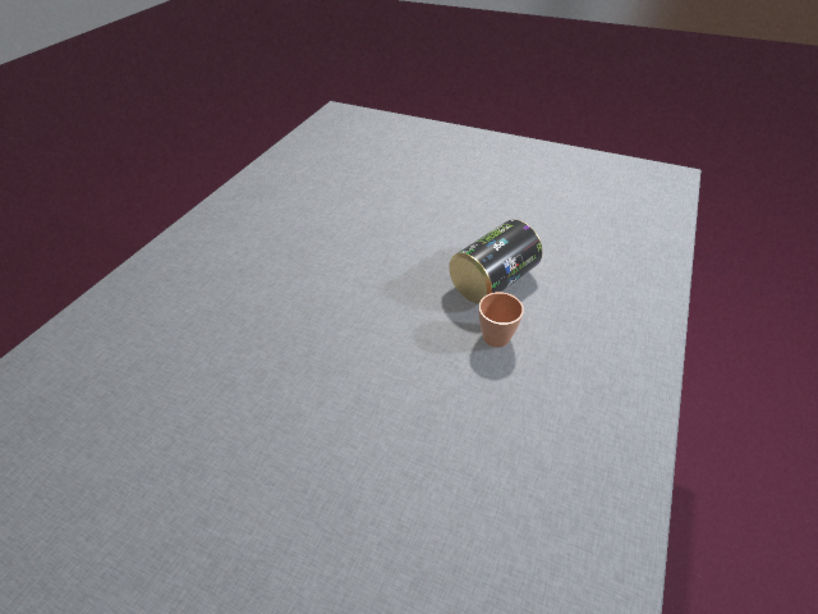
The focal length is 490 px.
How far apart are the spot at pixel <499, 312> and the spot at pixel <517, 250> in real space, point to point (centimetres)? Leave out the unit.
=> 8.5
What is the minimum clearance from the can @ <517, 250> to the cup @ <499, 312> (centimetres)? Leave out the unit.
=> 1.5
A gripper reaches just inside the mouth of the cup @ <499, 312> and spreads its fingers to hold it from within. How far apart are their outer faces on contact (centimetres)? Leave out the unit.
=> 4.8
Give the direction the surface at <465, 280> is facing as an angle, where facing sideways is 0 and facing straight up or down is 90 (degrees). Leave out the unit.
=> 0
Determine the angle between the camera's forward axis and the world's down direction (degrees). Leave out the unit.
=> 44
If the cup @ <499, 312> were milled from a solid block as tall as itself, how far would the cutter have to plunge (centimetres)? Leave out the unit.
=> 4.9
